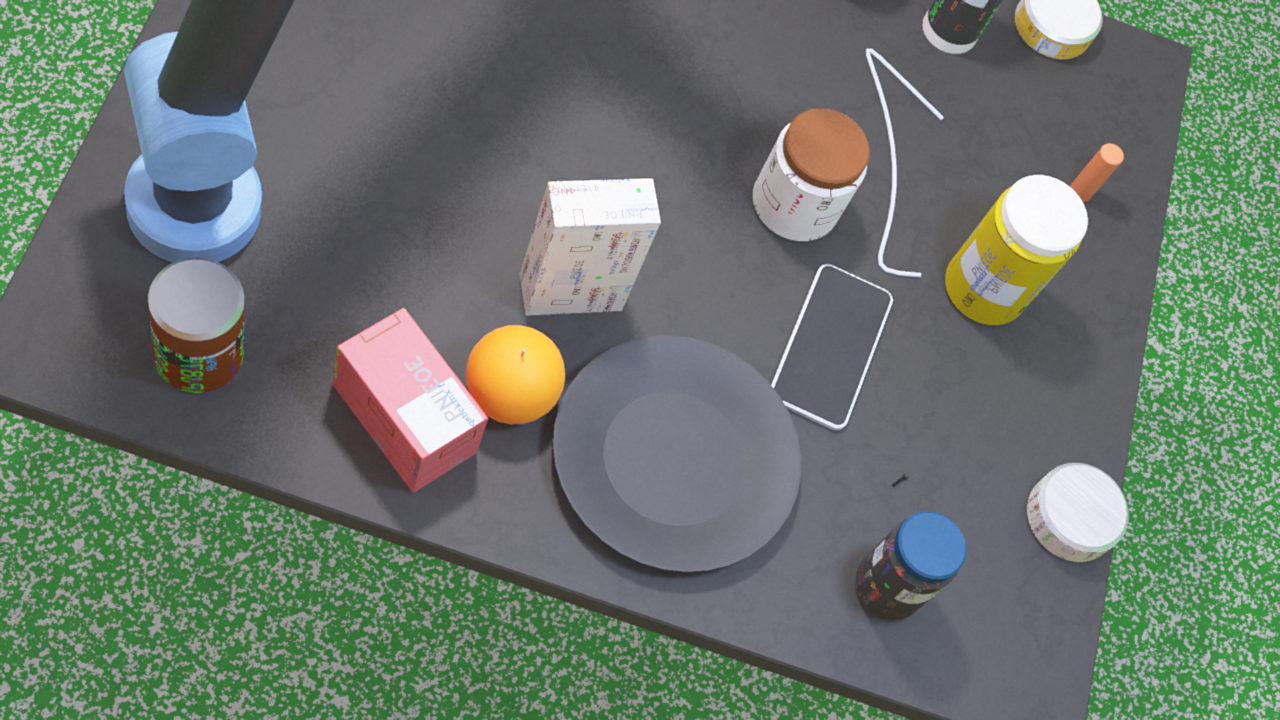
Looking through the camera, the surface at column 450, row 441 is about 143 centimetres away.
The estimated depth of the plate at column 677, row 453 from the camera is 155 centimetres.
Depth-wise, the surface at column 872, row 313 exceeds the can at column 197, row 324 by 25 centimetres.
The camera is separated from the surface at column 909, row 612 by 150 centimetres.
